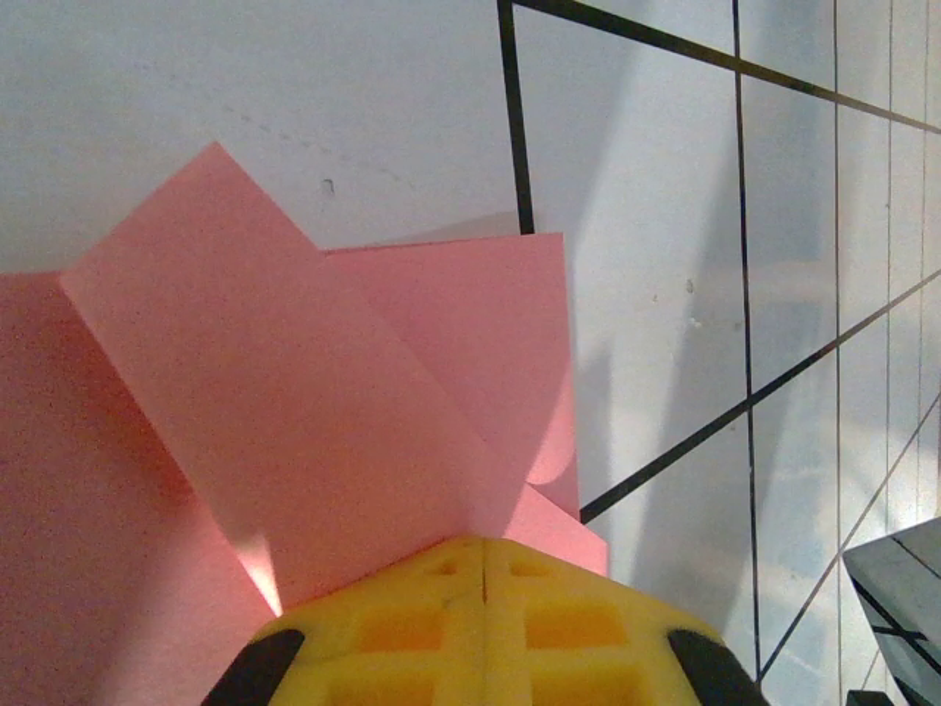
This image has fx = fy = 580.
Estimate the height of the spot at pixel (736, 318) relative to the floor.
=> About 0.000 meters.
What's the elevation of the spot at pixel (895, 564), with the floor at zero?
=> About 0.048 meters.
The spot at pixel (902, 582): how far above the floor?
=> About 0.050 meters.
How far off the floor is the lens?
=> About 0.069 meters.
